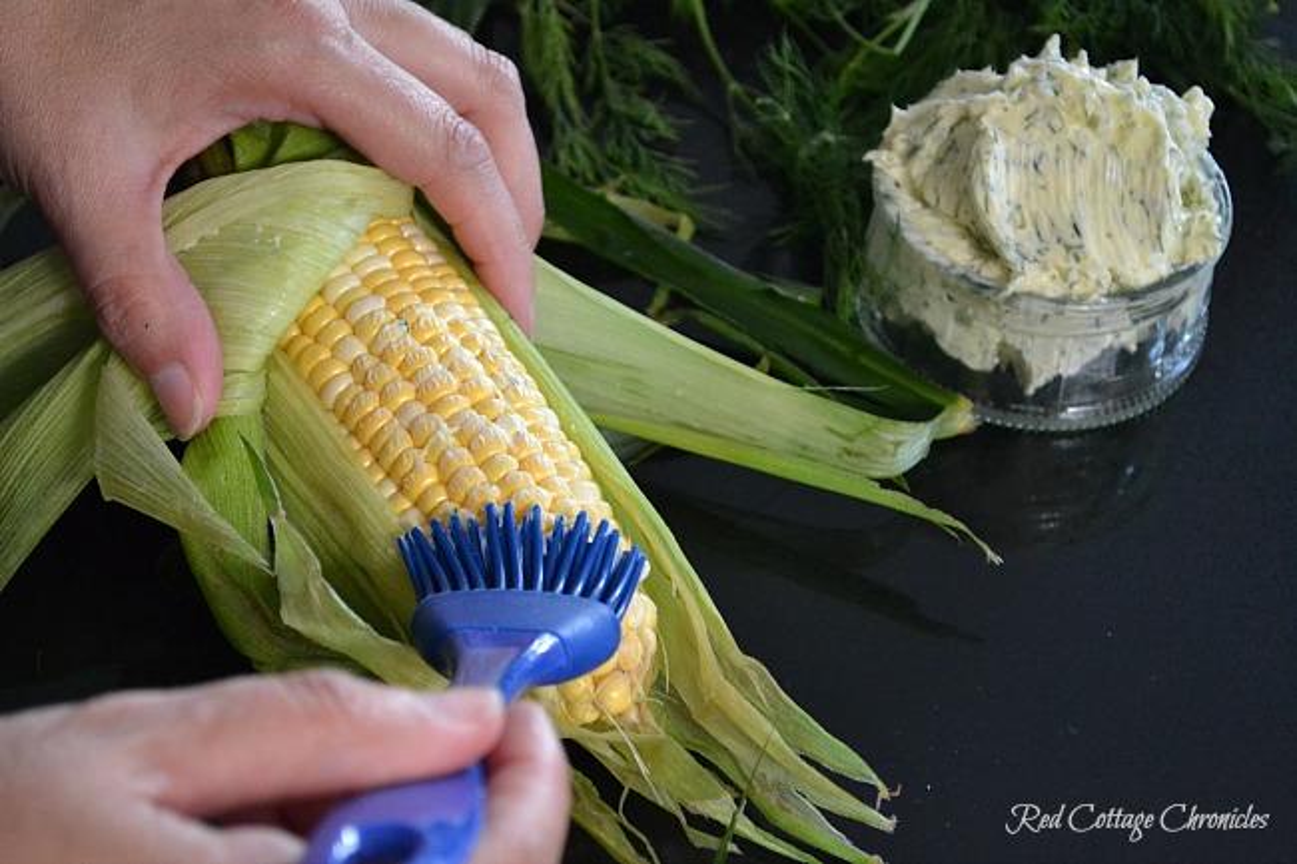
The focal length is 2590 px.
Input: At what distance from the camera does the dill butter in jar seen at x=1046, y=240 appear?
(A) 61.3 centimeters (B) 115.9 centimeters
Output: A
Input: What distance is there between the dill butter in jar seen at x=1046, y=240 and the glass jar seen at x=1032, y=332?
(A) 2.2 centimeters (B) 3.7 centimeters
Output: A
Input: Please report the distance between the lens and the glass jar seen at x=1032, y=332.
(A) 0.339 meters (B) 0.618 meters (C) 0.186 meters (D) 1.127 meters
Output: B
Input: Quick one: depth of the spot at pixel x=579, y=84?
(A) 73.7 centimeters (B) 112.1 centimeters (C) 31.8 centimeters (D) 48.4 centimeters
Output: A
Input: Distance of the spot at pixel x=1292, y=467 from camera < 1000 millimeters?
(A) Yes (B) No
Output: A
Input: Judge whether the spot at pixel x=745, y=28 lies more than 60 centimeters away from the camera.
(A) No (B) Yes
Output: B
